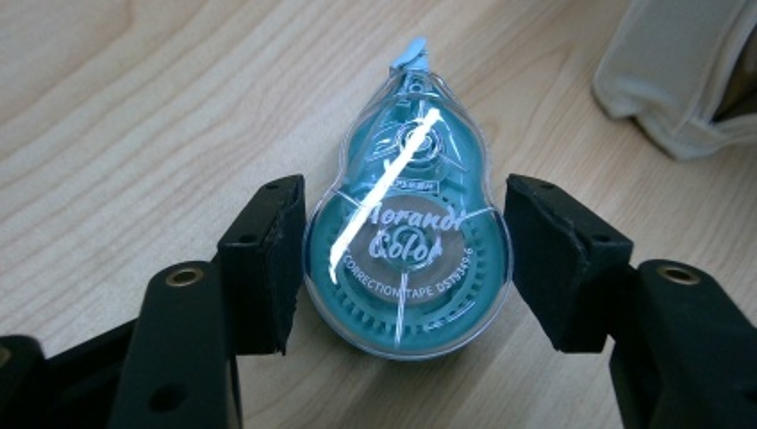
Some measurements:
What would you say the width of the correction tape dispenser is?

0.044 meters

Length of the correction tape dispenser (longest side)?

0.064 meters

